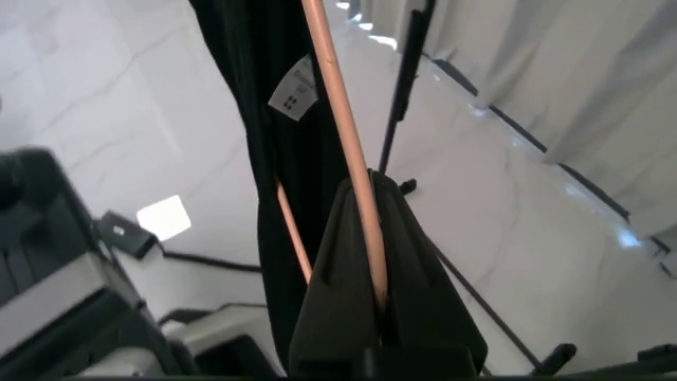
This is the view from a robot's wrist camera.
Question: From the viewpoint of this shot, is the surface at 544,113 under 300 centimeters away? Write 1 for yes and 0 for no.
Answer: 1

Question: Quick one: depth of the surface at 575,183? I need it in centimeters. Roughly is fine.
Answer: Maybe 141 centimeters.

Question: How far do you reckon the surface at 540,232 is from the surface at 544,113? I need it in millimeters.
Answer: About 535 millimeters.

